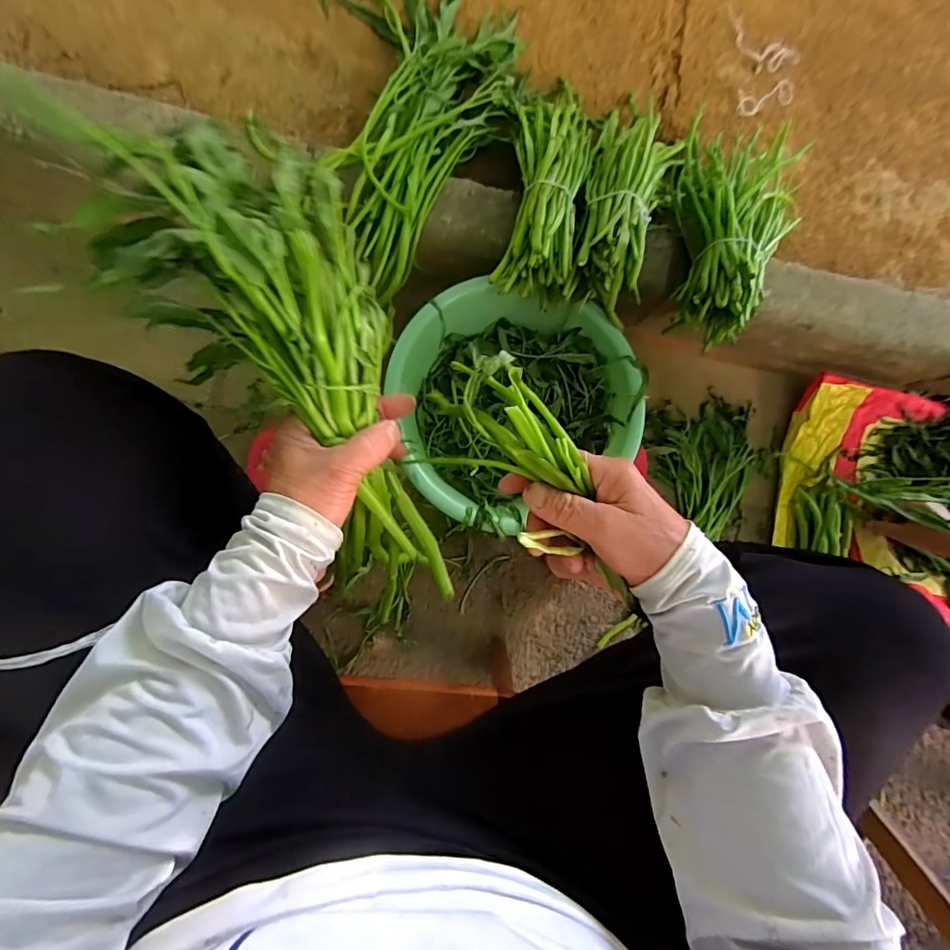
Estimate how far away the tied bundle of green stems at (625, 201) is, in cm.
61.8
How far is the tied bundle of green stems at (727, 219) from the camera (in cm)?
63.7
